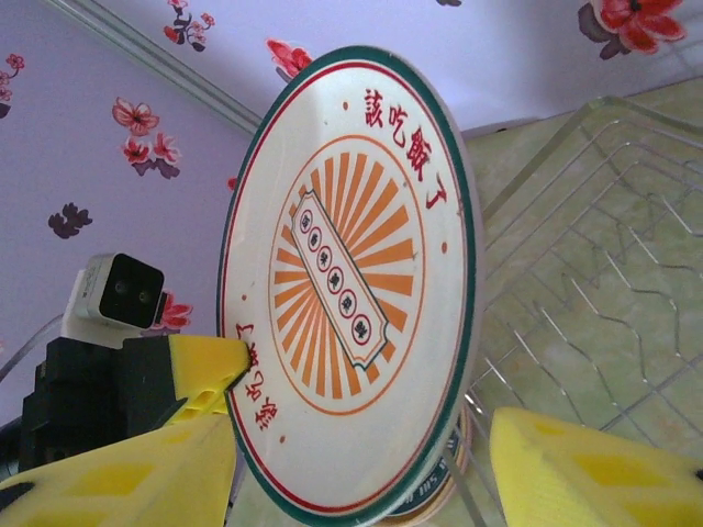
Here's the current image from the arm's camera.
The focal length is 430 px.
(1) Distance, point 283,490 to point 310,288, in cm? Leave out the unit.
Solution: 8.1
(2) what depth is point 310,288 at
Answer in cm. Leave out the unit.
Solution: 18.8
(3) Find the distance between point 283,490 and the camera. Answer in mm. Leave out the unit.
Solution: 166
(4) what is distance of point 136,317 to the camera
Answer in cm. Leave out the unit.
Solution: 26.7
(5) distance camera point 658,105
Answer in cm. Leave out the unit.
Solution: 45.0
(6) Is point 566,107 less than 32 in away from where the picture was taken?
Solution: Yes.
